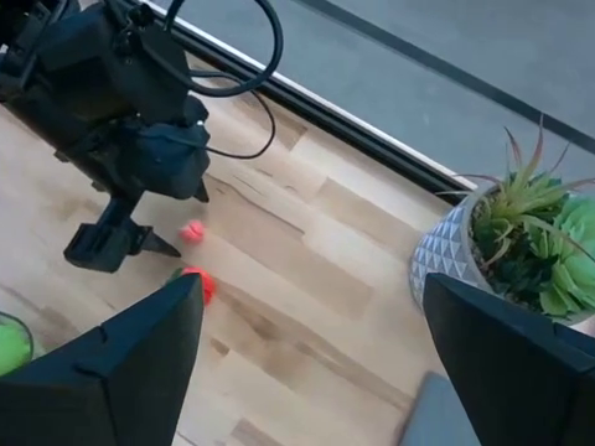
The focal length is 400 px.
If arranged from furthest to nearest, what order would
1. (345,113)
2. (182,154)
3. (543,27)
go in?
(543,27)
(345,113)
(182,154)

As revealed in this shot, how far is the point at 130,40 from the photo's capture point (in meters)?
0.231

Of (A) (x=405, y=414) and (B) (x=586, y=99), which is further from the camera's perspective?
(B) (x=586, y=99)

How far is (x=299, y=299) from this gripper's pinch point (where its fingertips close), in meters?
0.316

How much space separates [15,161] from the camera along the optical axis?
0.441 metres

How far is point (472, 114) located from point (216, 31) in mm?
1094

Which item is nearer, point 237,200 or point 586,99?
point 237,200

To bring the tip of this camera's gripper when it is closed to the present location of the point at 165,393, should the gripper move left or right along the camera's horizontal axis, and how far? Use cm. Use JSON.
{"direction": "left", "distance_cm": 3.3}

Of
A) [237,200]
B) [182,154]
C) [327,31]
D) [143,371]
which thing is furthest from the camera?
[327,31]

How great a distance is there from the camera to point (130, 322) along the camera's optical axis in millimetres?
73

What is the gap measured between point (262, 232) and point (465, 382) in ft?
1.186

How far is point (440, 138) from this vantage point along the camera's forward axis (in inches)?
61.25

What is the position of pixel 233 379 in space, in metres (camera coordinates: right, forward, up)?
(-0.061, 0.384, -0.150)

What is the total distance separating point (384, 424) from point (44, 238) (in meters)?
0.391

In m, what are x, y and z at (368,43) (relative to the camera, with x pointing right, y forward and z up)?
(0.301, 1.707, 0.758)

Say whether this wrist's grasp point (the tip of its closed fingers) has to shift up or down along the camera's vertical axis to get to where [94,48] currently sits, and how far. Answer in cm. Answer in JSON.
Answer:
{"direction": "up", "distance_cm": 11.5}

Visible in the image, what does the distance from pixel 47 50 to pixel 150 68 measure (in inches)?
2.27

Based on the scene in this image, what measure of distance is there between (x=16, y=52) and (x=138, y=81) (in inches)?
2.79

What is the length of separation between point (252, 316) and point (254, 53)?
1438 mm

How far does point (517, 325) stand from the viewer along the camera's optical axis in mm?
76

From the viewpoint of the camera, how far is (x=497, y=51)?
1.785 metres

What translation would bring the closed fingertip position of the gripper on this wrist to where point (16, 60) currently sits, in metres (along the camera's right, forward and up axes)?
(-0.172, 0.119, 0.113)

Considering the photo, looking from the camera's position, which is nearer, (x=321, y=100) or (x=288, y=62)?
(x=321, y=100)

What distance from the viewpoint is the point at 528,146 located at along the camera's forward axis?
159.9 cm

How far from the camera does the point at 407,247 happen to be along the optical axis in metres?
0.455

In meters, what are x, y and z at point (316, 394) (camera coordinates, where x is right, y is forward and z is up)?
(0.018, 0.387, -0.165)

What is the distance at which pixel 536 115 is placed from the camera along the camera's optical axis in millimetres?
1659
